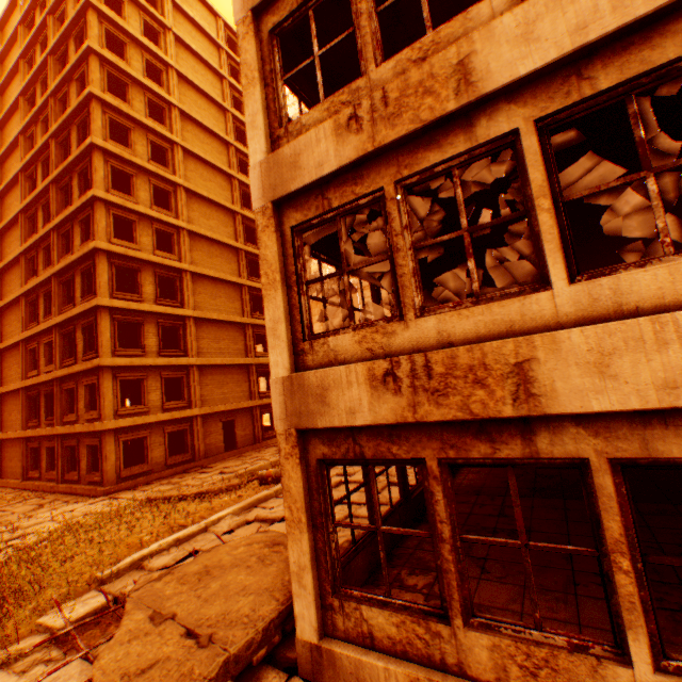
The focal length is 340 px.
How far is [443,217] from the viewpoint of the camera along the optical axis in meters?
6.30

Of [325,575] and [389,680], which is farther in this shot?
[325,575]

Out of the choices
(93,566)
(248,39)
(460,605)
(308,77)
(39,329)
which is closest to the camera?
(460,605)

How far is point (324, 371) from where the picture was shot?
4027mm

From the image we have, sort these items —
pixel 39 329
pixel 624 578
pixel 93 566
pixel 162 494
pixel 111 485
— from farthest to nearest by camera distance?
1. pixel 39 329
2. pixel 111 485
3. pixel 162 494
4. pixel 93 566
5. pixel 624 578

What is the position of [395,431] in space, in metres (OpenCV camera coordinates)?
(0.59, 0.97, 3.67)

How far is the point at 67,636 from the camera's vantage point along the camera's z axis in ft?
17.7

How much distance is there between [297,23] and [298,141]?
1911 mm

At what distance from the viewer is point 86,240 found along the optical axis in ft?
63.7

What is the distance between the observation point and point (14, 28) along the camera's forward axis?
2584cm

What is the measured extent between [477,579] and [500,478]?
456 cm

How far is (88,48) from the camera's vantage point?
1925 cm

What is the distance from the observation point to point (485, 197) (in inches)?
226

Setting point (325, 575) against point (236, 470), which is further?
point (236, 470)

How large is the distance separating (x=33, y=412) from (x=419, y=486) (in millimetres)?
25763

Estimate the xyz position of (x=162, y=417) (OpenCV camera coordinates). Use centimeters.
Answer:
(-994, 424, 1898)

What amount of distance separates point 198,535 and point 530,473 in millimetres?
8506

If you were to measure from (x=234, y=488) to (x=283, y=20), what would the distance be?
12024 millimetres

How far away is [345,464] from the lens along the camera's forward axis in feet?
13.3

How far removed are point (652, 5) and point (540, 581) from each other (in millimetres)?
6014

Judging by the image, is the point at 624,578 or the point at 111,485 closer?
the point at 624,578

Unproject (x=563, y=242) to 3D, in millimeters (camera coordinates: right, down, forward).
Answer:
(1962, -871, 3012)

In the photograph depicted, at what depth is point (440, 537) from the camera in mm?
3379
